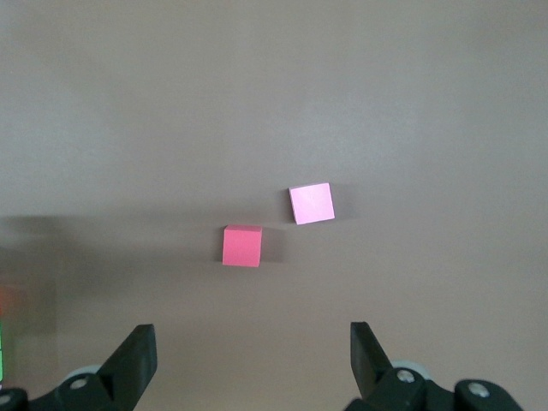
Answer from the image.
How long would a straight line from the point at (408, 398) to the red block seen at (241, 247) be? (in millimetres) A rough figure will do.
=> 461 mm
Report the depth value at the red block seen at (241, 247). (in millimetres) A rough figure will do.
=> 545 mm
Please determine whether the point at (420, 153) is closer to the camera than the point at (408, 398). Reply YES or NO.
=> NO
Taking depth into account, what's the distance between the point at (32, 71) and the point at (248, 319)? (in millimetres) A rough figure will do.
=> 586 mm
Which lies at a shorter distance from the camera: the point at (379, 396) or the point at (424, 318)?
=> the point at (379, 396)
From this vantage point, how far off is the point at (32, 71)? (in millimetres) A rough figure will do.
=> 575 mm
